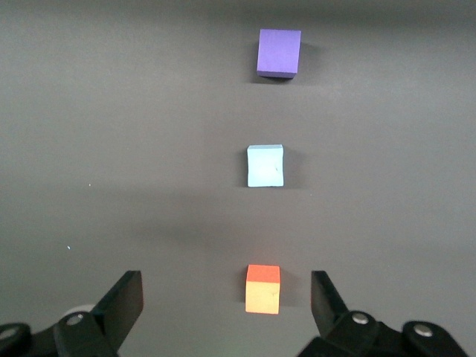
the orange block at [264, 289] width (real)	2.4 in
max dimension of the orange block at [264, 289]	3.4 in
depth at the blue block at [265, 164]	18.3 in
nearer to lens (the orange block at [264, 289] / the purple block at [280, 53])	the purple block
